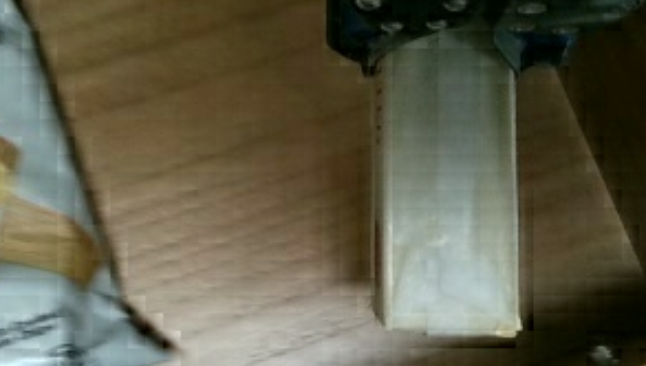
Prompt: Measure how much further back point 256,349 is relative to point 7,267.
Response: 3.4 cm.

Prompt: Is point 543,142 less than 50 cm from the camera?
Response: Yes.

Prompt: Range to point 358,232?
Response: 24.1 cm.

